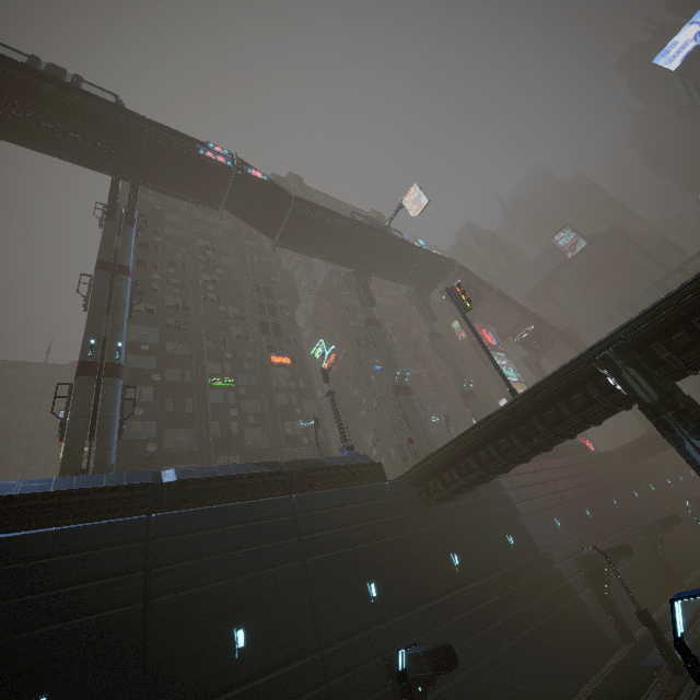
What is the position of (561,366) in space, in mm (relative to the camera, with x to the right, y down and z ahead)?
(8612, 690, 14242)

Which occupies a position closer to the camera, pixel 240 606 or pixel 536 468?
pixel 240 606

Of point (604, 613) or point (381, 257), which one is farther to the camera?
point (381, 257)

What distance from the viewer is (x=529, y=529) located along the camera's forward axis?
2455 cm

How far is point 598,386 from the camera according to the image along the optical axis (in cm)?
1396

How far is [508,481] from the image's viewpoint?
26359 mm

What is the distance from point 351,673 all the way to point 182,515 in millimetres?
8994

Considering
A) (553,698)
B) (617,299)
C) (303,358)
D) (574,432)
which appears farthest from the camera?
(617,299)

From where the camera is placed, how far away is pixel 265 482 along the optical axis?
1716cm

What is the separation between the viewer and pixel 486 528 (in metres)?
22.4

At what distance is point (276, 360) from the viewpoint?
3531 cm

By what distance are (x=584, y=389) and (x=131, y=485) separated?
62.4 feet

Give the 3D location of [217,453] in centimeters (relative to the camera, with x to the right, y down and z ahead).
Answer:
(-1000, 778, 2633)

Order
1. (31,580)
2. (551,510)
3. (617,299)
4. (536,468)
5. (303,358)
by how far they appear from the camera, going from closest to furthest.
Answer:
(31,580) < (551,510) < (536,468) < (303,358) < (617,299)

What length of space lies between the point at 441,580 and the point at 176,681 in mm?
12693

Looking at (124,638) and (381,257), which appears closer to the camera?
(124,638)

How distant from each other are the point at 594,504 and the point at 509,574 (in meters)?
16.2

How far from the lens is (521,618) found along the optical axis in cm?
1923

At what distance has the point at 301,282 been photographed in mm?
58812

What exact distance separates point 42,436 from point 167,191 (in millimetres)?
57466

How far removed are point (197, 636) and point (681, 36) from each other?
103602 mm

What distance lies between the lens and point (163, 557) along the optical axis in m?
12.8

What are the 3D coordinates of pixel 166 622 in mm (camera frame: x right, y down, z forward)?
(-6134, 9137, 11719)
